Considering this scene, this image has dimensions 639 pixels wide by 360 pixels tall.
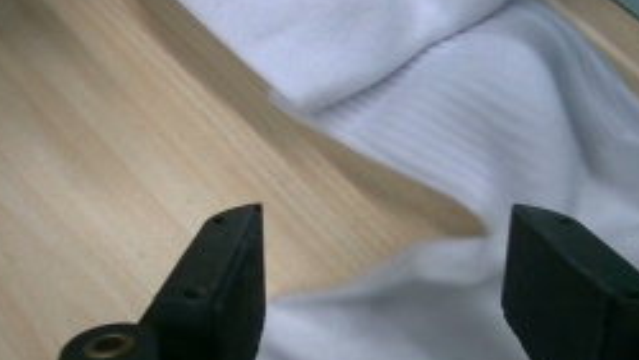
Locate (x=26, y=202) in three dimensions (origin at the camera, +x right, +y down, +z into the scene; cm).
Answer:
(-9.6, 0.8, 18.5)

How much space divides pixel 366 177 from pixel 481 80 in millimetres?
44

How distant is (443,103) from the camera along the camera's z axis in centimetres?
16.5

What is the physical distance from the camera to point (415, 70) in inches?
6.65

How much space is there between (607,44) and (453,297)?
0.085 metres

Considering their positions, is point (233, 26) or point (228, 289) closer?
point (228, 289)

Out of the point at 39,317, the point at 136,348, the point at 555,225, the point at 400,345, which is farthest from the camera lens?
the point at 39,317

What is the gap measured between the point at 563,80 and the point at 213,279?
0.417 feet

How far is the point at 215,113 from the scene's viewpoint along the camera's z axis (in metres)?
0.178

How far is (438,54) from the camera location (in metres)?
0.168

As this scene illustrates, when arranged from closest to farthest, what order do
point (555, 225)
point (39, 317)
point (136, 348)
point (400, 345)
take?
point (136, 348)
point (555, 225)
point (400, 345)
point (39, 317)

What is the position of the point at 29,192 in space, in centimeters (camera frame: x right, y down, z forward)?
(-9.5, 0.4, 18.5)

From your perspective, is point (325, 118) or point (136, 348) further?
point (325, 118)

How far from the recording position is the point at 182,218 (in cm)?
17.4

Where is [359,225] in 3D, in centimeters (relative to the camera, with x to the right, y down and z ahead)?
(1.2, 1.4, 16.3)

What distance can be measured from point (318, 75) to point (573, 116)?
0.076 meters

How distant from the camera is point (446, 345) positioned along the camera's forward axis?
151 millimetres

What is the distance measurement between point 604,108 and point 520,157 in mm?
27

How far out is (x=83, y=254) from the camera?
178 millimetres

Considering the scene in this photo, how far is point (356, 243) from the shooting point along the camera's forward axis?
0.531ft

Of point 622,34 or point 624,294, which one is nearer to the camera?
point 624,294

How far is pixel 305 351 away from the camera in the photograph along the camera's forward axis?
15.9cm

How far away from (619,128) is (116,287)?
0.513 feet
